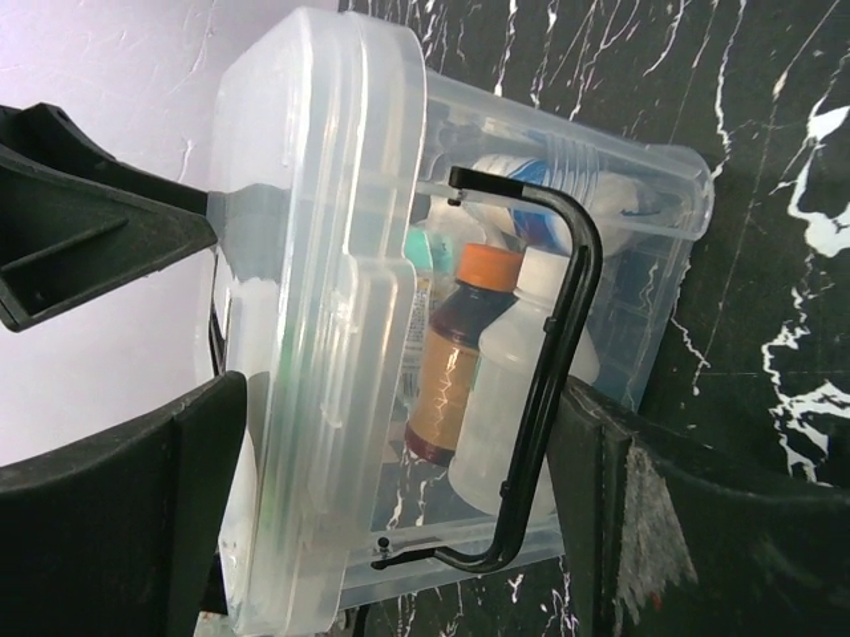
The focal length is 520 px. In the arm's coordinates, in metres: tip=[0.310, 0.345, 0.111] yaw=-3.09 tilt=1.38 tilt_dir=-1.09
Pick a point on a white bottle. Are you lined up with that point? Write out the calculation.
White bottle: pixel (511, 341)
Going straight down, the gripper lands at: (397, 382)
Gap right in the image ≈ 0.021 m
Gap up in the image ≈ 0.010 m
Image right, in the arm's axes = (cos(yaw), sin(yaw)) = (cos(-3.09), sin(-3.09)) = (-0.999, -0.052)
Image up, in the arm's axes = (-sin(yaw), cos(yaw)) = (0.052, -0.999)
Move = gap right × image right + gap up × image up = 0.021 × (-0.999, -0.052) + 0.010 × (0.052, -0.999) = (-0.020, -0.011) m
New position = tip + move = (0.310, 0.345) + (-0.020, -0.011) = (0.290, 0.334) m
Length of the move = √((-0.020)² + (-0.011)²) = 0.023 m
Lined up (within 0.02 m)? 0.023 ≥ 0.02, so no
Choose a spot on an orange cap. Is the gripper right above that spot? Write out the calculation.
Orange cap: pixel (497, 278)
Going straight down, the gripper lands at: (397, 382)
Gap right in the image ≈ 0.020 m
Gap up in the image ≈ 0.028 m
Image right, in the arm's axes = (cos(yaw), sin(yaw)) = (cos(-3.09), sin(-3.09)) = (-0.999, -0.052)
Image up, in the arm's axes = (-sin(yaw), cos(yaw)) = (0.052, -0.999)
Move = gap right × image right + gap up × image up = 0.020 × (-0.999, -0.052) + 0.028 × (0.052, -0.999) = (-0.019, -0.029) m
New position = tip + move = (0.310, 0.345) + (-0.019, -0.029) = (0.291, 0.316) m
Length of the move = √((-0.019)² + (-0.029)²) = 0.035 m
Lined up (within 0.02 m)? 0.035 ≥ 0.02, so no
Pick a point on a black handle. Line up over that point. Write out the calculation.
Black handle: pixel (565, 324)
Going straight down, the gripper lands at: (397, 382)
Gap right in the image ≈ 0.045 m
Gap up in the image ≈ 0.010 m
Image right, in the arm's axes = (cos(yaw), sin(yaw)) = (cos(-3.09), sin(-3.09)) = (-0.999, -0.052)
Image up, in the arm's axes = (-sin(yaw), cos(yaw)) = (0.052, -0.999)
Move = gap right × image right + gap up × image up = 0.045 × (-0.999, -0.052) + 0.010 × (0.052, -0.999) = (-0.044, -0.012) m
New position = tip + move = (0.310, 0.345) + (-0.044, -0.012) = (0.266, 0.333) m
Length of the move = √((-0.044)² + (-0.012)²) = 0.046 m
Lined up before the move (within 0.02 m)? 0.046 ≥ 0.02, so no
